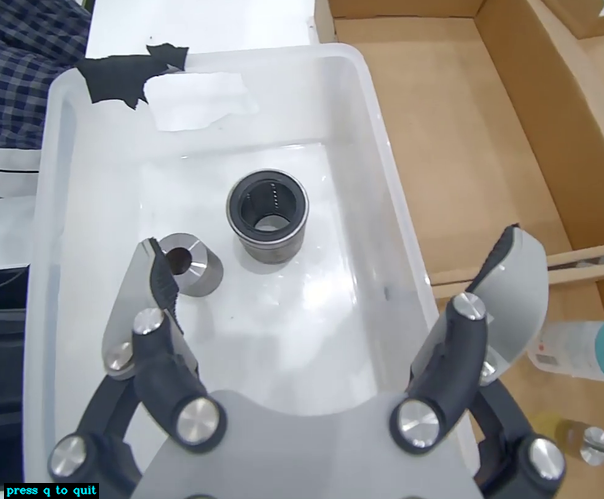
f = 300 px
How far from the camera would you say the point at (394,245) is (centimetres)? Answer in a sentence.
The camera sees the point at (394,245) at a depth of 16.6 cm.
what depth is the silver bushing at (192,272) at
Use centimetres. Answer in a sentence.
The camera is separated from the silver bushing at (192,272) by 19.2 cm.
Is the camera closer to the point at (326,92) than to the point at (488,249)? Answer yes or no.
Yes.
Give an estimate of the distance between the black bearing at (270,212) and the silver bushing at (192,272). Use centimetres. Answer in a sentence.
The estimated distance from the silver bushing at (192,272) to the black bearing at (270,212) is 7.3 cm.
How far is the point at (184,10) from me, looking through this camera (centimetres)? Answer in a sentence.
The camera sees the point at (184,10) at a depth of 31.2 cm.
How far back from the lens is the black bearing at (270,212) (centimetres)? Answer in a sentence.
Measured from the camera, the black bearing at (270,212) is 23.1 cm away.
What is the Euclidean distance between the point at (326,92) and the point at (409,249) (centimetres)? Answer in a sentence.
A string stretched from the point at (326,92) to the point at (409,249) would measure 14.0 cm.
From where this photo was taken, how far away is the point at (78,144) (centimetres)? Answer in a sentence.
The point at (78,144) lies at roughly 18.4 cm from the camera.
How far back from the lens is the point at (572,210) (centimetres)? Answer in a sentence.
The point at (572,210) sits 24.5 cm from the camera.
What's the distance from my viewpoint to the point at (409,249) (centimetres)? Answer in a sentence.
The point at (409,249) has a depth from the camera of 15.2 cm.
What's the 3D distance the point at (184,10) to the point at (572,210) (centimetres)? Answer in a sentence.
Between the point at (184,10) and the point at (572,210), the distance is 46.3 cm.
